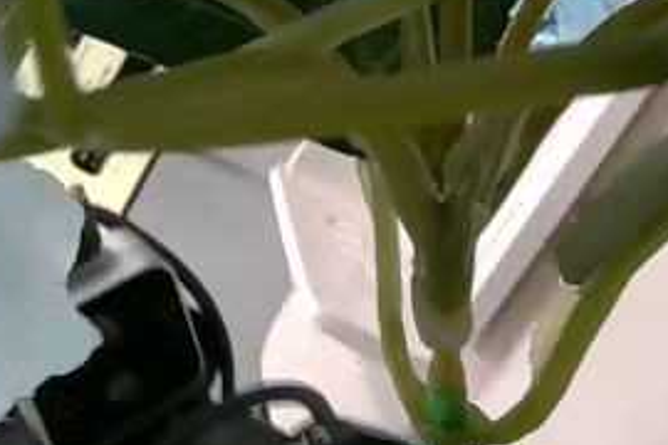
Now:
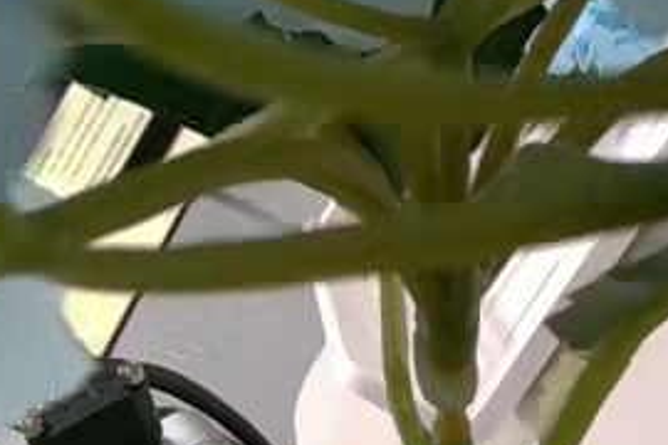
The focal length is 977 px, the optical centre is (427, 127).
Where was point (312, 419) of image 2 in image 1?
[280, 360]
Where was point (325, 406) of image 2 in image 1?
[292, 347]
